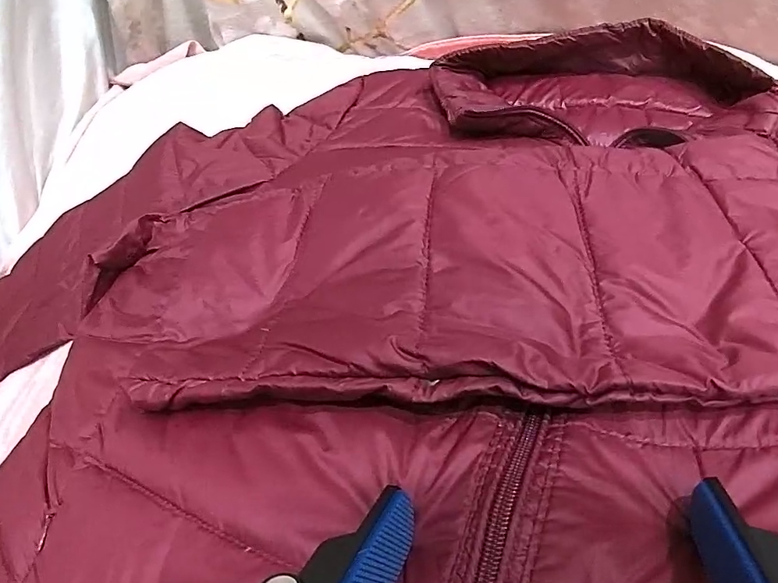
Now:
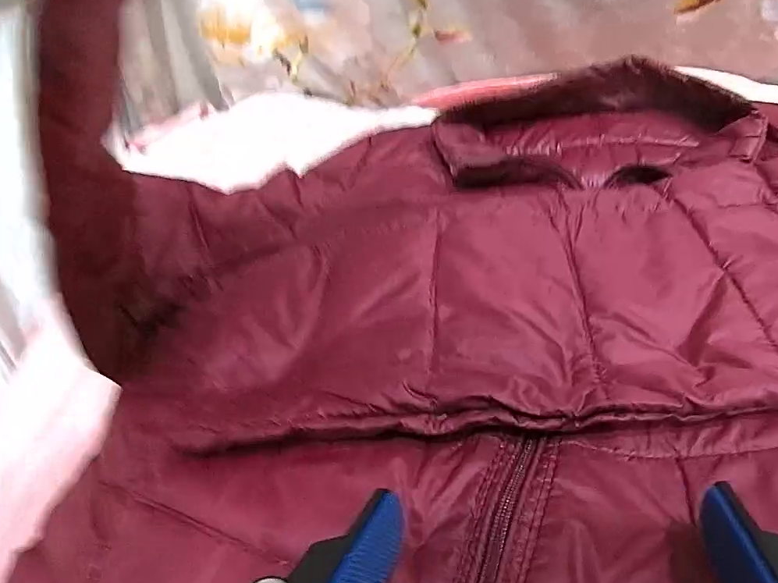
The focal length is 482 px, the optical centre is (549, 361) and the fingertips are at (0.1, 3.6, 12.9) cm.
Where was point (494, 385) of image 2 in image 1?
[496, 350]
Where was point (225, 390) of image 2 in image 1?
[188, 340]
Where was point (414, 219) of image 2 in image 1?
[408, 163]
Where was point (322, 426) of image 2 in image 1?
[295, 386]
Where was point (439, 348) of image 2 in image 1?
[432, 304]
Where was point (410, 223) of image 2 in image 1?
[404, 167]
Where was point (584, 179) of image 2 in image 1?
[590, 138]
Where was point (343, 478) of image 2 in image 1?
[318, 448]
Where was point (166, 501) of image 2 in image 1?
[117, 464]
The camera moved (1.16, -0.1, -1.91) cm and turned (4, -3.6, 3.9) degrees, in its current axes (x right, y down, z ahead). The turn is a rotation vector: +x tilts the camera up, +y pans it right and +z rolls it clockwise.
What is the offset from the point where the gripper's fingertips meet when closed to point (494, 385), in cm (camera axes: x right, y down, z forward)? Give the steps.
Same point in image 1: (496, 350)
Lens distortion: small
Corrected for the turn = (496, 350) rotated by (-4, 3.6, -3.9) degrees = (527, 386)
Disparity in x = 527 - 494 = 33 px
Pixels from centre = 527 - 549 = -22 px
Depth = (focal length · move right - pixels from centre · move ahead) / disparity = (482 · 1.16 - (-22) · (-1.91)) / 33 = (559.12 - 42.02) / 33 = 517.1 / 33 = 15.7 cm
Right of the camera = (x - centre x) · depth / focal length = (494 - 549) · 15.7 / 482 = -1.8 cm
Down from the camera = (y - centre y) · depth / focal length = (385 - 361) · 15.7 / 482 = 0.8 cm
From the fingertips = (right, down, depth) - fingertips = (-1.8, 0.8, 15.7) - (0.1, 3.6, 12.9) = (-1.9, -2.8, 2.8) cm
If I closed now, would that point be between the fingertips? no
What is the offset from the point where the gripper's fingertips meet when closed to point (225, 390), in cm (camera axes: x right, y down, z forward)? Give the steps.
Same point in image 1: (188, 340)
Lens distortion: too large to triangulate
Depth ≈ 18.2 cm
Right of the camera ≈ -14.6 cm
Down from the camera ≈ 1.3 cm
From the fingertips = (right, down, depth) - fingertips = (-14.6, 1.3, 18.2) - (0.1, 3.6, 12.9) = (-14.7, -2.3, 5.3) cm
If I closed now, would that point be between the fingertips? no
